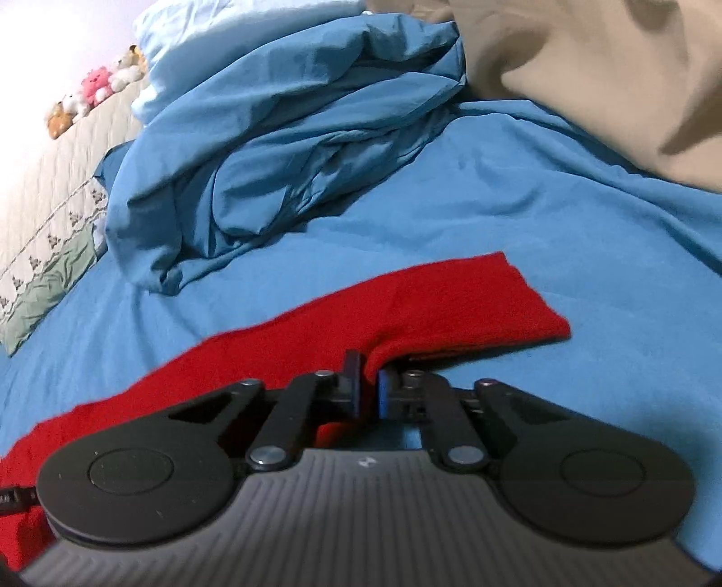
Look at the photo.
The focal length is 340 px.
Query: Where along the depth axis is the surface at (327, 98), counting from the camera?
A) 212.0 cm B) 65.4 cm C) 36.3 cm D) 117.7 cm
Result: C
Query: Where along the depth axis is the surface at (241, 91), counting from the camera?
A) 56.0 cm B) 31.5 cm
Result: B
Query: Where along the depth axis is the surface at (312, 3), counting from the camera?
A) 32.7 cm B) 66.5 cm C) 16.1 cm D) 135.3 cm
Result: A
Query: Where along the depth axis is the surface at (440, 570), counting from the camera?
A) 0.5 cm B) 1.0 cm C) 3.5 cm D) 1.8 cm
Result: C
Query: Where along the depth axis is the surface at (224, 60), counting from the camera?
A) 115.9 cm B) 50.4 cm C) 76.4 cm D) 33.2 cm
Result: D
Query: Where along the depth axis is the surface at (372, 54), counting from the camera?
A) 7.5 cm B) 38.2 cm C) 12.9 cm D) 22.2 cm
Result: B
